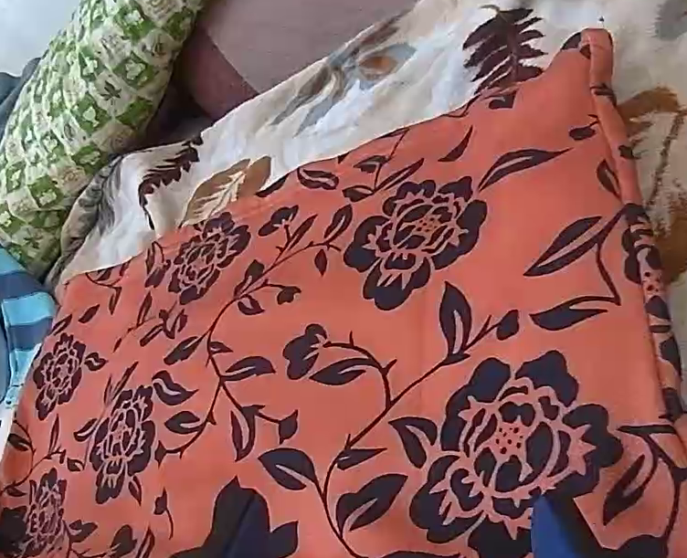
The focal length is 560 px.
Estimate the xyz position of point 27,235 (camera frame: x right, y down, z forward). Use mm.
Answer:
(-413, -68, 651)

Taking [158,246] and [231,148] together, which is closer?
[158,246]

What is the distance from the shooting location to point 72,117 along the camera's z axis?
581mm

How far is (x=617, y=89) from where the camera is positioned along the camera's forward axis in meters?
0.265

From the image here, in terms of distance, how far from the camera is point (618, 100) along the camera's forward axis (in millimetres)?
261

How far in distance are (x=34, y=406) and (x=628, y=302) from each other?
0.449 metres

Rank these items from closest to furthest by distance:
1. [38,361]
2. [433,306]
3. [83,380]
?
[433,306] < [83,380] < [38,361]

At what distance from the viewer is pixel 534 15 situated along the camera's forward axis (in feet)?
1.127

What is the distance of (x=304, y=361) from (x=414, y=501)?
9.1 cm

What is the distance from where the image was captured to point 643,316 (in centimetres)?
15.0

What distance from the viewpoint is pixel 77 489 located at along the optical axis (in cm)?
31.7

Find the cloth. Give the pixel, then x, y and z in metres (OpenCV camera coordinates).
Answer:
(366,363), at (0.010, 0.035, 0.230)

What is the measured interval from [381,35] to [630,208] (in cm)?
34.1

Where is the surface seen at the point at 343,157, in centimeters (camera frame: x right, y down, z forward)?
(-0.1, -7.4, 33.6)

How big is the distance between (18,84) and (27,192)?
258mm

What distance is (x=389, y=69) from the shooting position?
44.2 centimetres

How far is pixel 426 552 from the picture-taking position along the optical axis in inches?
6.36

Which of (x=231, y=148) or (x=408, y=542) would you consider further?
(x=231, y=148)
